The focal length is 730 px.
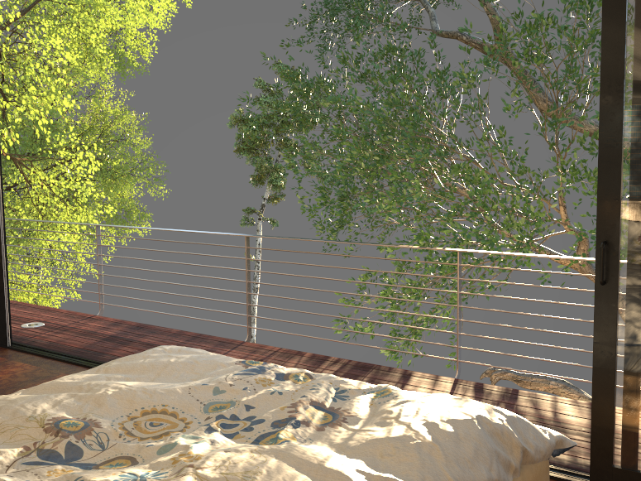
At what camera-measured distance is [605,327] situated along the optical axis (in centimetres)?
281

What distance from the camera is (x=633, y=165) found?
8.81ft

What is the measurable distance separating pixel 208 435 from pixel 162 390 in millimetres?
344

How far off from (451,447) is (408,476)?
0.19 metres

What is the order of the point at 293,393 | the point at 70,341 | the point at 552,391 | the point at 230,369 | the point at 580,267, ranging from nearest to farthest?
the point at 293,393 < the point at 230,369 < the point at 70,341 < the point at 580,267 < the point at 552,391

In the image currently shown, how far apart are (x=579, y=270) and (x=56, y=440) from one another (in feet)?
29.2

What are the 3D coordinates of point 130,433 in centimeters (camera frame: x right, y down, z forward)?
(-53, 53, 204)

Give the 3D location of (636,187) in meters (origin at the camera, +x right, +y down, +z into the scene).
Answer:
(1.18, -0.20, 2.69)

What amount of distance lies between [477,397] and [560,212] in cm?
542

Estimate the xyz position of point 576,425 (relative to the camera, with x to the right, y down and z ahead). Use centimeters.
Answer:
(125, 90, 355)

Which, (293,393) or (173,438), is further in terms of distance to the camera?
(293,393)

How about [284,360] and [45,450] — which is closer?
[45,450]

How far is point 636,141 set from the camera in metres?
2.67

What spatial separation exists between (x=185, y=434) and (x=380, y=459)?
0.56 meters

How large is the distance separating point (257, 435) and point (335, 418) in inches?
9.5

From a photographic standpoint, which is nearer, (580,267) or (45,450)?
(45,450)

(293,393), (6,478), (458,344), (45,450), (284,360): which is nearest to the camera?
(6,478)

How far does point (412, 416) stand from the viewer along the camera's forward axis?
204cm

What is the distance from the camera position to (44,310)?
645 centimetres

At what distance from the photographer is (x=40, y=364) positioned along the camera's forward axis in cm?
481

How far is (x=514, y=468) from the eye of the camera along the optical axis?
196 centimetres

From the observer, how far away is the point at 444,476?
1.74 metres

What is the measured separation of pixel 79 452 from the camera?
76.0 inches
